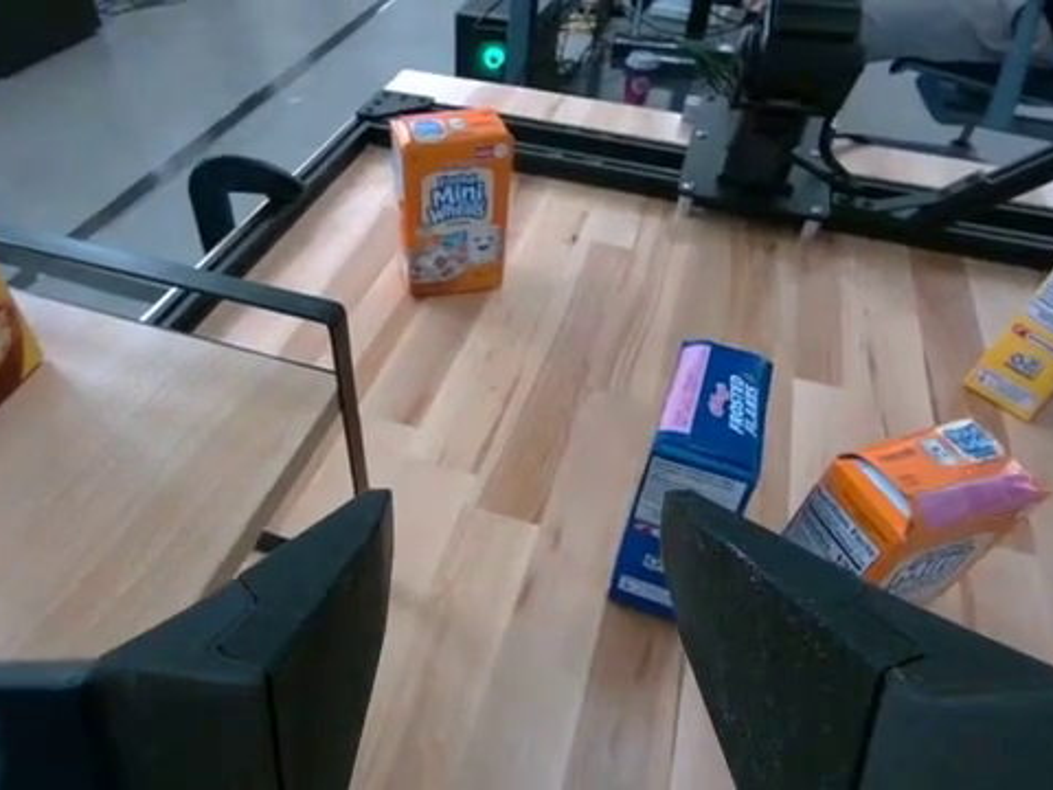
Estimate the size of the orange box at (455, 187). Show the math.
Real span ≈ 12.9 cm
Opposite edges: (449, 113), (465, 290)
Apparent span = √((465 - 449)² + (290 - 113)²) = 178 px
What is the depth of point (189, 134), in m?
2.633
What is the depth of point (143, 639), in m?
0.063
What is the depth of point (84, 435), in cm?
24.3
